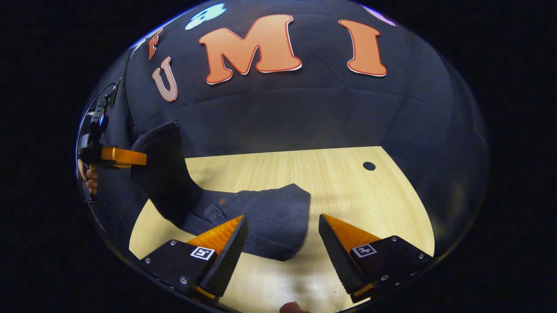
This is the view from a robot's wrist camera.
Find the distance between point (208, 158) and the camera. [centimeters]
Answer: about 67.1 centimeters
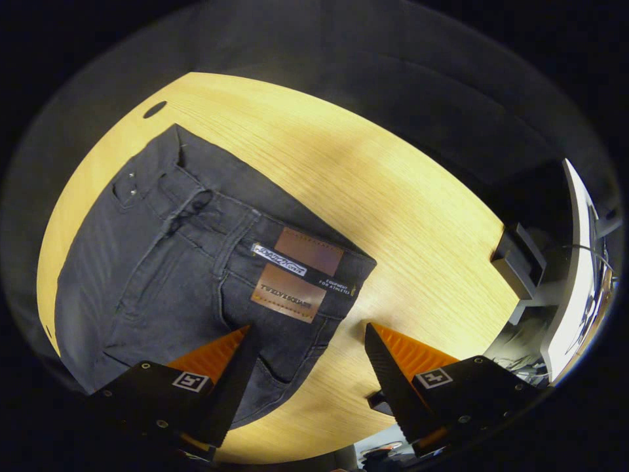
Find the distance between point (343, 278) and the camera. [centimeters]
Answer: about 15.9 centimeters
